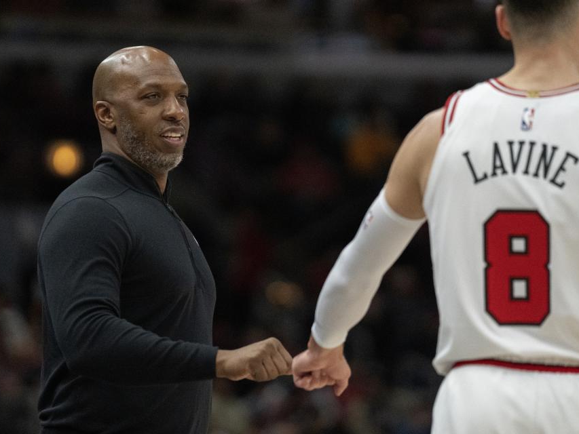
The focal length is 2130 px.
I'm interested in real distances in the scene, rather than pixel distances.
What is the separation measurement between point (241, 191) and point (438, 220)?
2532 centimetres

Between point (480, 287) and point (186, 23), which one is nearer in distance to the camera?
point (480, 287)

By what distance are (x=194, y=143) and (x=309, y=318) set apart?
6.92 meters

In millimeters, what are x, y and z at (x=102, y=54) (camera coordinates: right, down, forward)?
(-3045, -2642, 34694)

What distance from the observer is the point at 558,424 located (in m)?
6.56

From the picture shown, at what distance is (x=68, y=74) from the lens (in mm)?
35664

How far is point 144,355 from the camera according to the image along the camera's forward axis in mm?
6954

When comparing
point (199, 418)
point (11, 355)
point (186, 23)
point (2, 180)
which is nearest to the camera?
point (199, 418)

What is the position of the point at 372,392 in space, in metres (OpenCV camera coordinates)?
(0.93, 1.98, 24.00)

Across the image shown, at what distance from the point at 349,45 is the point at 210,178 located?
532cm

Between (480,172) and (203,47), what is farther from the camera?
(203,47)

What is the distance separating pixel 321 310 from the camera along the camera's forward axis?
26.6 feet

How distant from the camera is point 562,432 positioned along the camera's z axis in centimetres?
656

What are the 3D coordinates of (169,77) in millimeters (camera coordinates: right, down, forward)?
(-467, -542, 8290)

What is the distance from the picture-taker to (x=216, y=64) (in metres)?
36.3

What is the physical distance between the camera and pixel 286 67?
120ft

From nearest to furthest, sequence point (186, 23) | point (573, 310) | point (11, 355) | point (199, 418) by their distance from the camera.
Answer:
point (573, 310) < point (199, 418) < point (11, 355) < point (186, 23)

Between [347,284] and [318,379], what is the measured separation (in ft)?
3.49

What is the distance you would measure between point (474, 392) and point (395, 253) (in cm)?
104

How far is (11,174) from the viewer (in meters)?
29.7

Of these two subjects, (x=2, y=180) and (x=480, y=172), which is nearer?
(x=480, y=172)

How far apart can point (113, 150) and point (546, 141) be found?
2.16m

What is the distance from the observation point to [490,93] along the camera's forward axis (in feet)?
23.2
